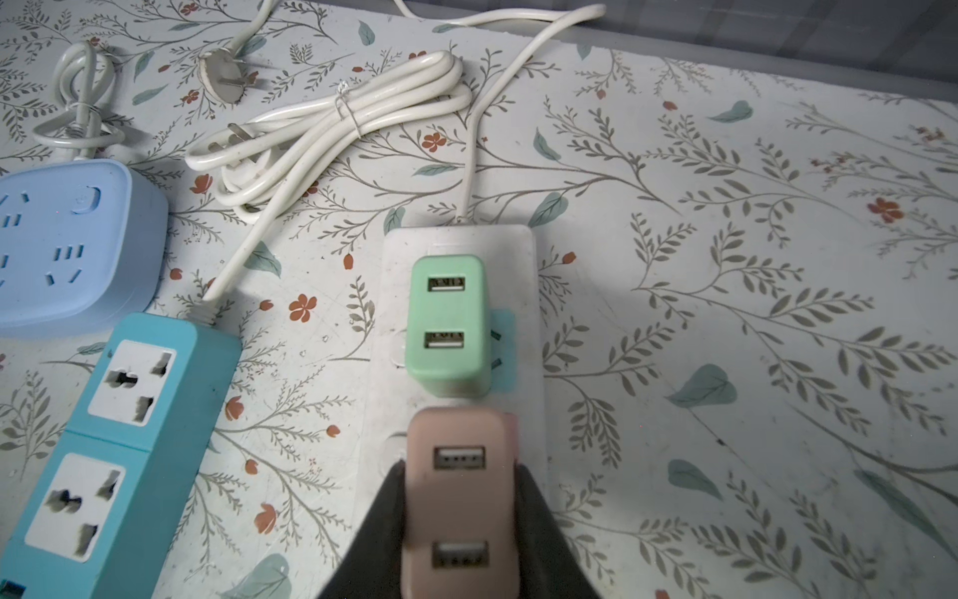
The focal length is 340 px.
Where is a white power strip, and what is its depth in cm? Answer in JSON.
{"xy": [503, 244], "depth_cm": 16.5}
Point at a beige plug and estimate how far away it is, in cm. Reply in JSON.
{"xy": [460, 554], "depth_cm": 7.4}
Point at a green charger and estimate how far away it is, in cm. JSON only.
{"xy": [447, 327], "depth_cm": 10.6}
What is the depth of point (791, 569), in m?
0.137
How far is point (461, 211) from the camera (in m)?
0.207
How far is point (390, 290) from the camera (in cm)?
16.4
